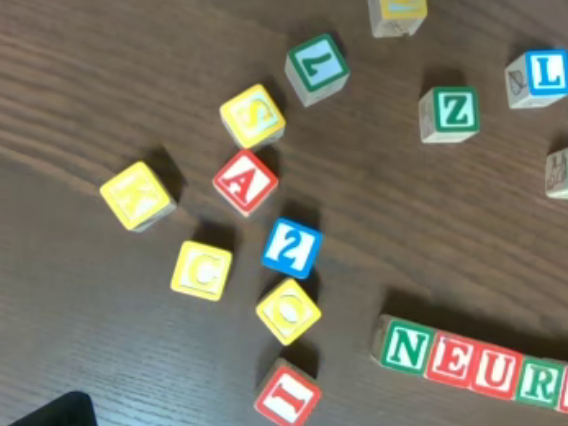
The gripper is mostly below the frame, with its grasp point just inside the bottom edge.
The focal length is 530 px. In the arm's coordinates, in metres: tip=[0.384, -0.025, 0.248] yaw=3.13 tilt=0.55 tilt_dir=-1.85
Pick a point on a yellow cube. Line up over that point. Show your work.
Yellow cube: pixel (287, 310)
Going straight down, the gripper lands at: (265, 320)
Error right in the image ≈ 0.013 m
Error up in the image ≈ 0.005 m
Image right, in the arm's axes = (cos(yaw), sin(yaw)) = (cos(3.13), sin(3.13)) = (-1.000, 0.012)
Image up, in the arm's axes = (-sin(yaw), cos(yaw)) = (-0.012, -1.000)
Move = error right * image right + error up * image up = 0.013 * (-1.000, 0.012) + 0.005 * (-0.012, -1.000) = (-0.013, -0.005) m
Goal = tip + move = (0.384, -0.025) + (-0.013, -0.005) = (0.371, -0.030) m
Distance to move = sqrt((-0.013)^2 + (-0.005)^2) = 0.014 m
Lined up to begin with (within 0.02 m)? 0.014 < 0.02, so yes
